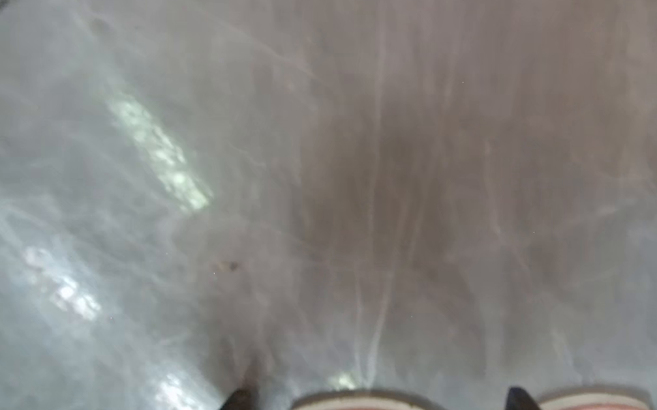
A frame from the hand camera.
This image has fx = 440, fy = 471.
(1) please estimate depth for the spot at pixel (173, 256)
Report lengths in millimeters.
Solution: 93mm
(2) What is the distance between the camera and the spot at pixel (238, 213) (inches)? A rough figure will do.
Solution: 4in
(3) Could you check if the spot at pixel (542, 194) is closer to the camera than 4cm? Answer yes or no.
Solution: no
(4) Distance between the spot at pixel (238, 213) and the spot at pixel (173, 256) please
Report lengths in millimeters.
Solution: 15mm
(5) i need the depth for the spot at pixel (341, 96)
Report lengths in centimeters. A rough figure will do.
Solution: 8cm
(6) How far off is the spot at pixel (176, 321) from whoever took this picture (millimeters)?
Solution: 97mm
